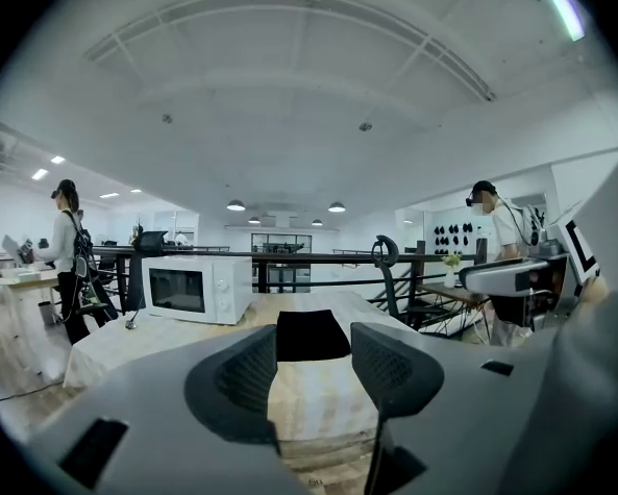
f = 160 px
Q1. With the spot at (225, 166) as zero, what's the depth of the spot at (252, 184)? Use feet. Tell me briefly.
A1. The gap is 3.6 ft.

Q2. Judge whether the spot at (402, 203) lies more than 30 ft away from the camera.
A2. No.

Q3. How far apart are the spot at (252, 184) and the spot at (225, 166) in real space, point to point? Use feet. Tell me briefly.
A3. Somewhere around 3.9 ft.

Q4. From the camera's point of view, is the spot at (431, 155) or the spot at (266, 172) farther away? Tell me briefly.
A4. The spot at (266, 172) is further away.

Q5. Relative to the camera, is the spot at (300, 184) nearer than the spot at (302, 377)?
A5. No.

